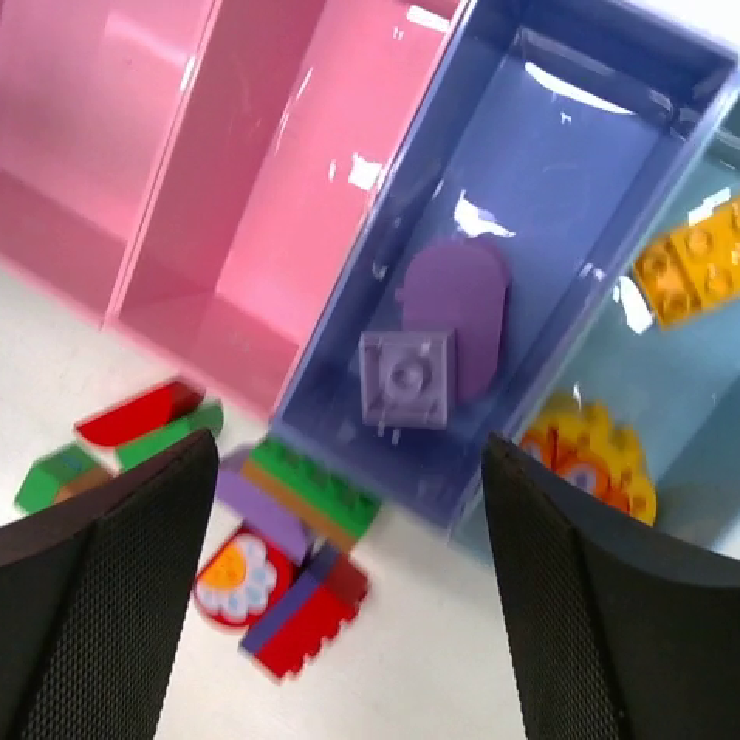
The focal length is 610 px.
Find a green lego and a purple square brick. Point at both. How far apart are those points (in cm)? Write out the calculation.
Green lego: pixel (209, 415), depth ≈ 30.0 cm
Purple square brick: pixel (406, 367), depth ≈ 22.2 cm
Difference across the image ≈ 9.6 cm
Depth difference = 30.0 - 22.2 = 7.8 cm
Straight-line distance = √(difference across the image² + depth difference²) = √(9.6² + 7.8²) = 12.4 cm
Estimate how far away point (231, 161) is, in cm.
24.5
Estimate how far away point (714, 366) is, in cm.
23.9
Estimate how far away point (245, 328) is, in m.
0.276
